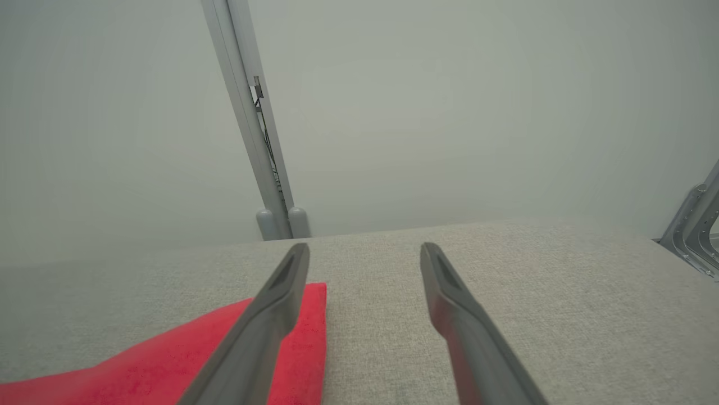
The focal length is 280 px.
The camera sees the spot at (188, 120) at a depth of 50cm.
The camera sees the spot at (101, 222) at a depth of 61cm.
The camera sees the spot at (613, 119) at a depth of 52cm.
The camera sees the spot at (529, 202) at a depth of 62cm.
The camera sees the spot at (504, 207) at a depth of 63cm.
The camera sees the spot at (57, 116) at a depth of 48cm.
